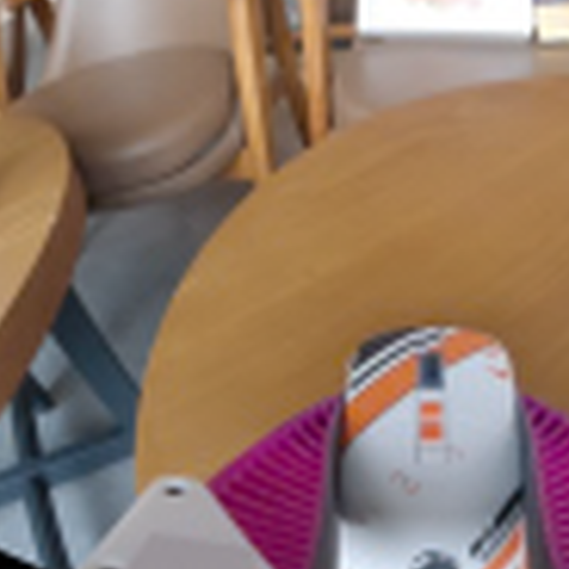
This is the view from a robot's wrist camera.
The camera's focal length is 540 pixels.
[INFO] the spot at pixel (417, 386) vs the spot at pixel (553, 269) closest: the spot at pixel (417, 386)
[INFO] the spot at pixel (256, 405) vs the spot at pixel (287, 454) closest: the spot at pixel (287, 454)
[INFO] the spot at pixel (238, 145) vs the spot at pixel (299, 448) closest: the spot at pixel (299, 448)
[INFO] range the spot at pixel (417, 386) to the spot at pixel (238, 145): 713 millimetres
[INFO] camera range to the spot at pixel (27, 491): 692 millimetres
